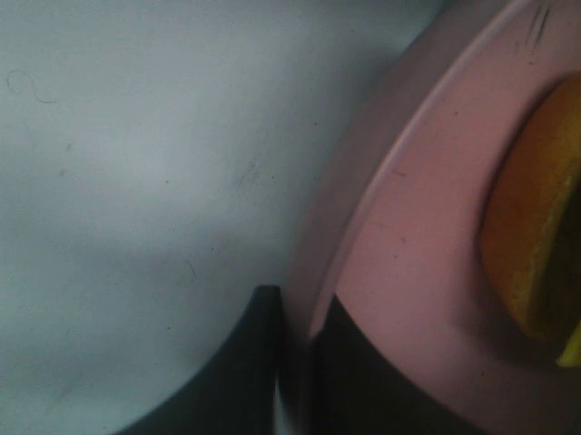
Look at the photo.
Measured from the camera, the point at [259, 34] is 0.207 m away.
The point at [348, 68] appears at a camera distance of 0.237 m.
The distance between the camera and the point at [21, 134] comes out to 0.170 m.
In the real scene, the point at [81, 191] and the point at [272, 114] are separated by 0.093 m, point to point.
Relative to the camera, the point at [440, 152] sits at a depth of 0.121 m.
Between the point at [272, 114] and the point at [431, 102], the lens is nearest to the point at [431, 102].
The point at [81, 191] is at a depth of 0.186 m.
